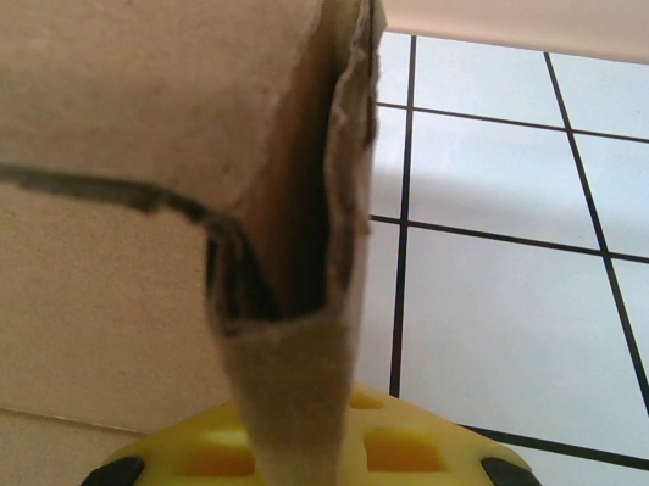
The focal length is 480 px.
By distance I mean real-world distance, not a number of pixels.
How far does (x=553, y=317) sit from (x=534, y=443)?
0.195 feet

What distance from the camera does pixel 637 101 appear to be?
0.333 meters

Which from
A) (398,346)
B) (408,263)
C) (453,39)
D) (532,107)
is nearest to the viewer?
(398,346)

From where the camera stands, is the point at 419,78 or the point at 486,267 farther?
the point at 419,78

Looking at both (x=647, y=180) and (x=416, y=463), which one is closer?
(x=416, y=463)

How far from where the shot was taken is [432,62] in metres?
0.348

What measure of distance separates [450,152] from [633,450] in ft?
0.556

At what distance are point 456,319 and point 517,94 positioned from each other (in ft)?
0.629

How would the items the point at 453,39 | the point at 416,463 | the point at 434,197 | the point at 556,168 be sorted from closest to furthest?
the point at 416,463
the point at 434,197
the point at 556,168
the point at 453,39

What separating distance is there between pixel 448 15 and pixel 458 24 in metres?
0.011

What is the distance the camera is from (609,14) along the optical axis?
376 millimetres

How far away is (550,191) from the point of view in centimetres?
27.0

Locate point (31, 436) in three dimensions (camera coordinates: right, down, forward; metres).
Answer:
(-0.101, 0.067, 0.161)

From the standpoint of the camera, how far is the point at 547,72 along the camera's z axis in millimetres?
350

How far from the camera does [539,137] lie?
301 millimetres

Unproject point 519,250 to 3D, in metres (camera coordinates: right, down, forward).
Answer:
(0.095, 0.003, 0.241)

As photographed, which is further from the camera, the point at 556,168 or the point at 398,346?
the point at 556,168

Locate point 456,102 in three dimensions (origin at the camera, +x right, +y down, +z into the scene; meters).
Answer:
(0.087, -0.092, 0.318)

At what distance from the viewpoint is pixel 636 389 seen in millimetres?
200

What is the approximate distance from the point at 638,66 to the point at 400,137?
210mm

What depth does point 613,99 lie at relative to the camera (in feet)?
1.095

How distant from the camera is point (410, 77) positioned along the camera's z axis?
1.094ft

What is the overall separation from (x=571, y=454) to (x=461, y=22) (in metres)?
0.330
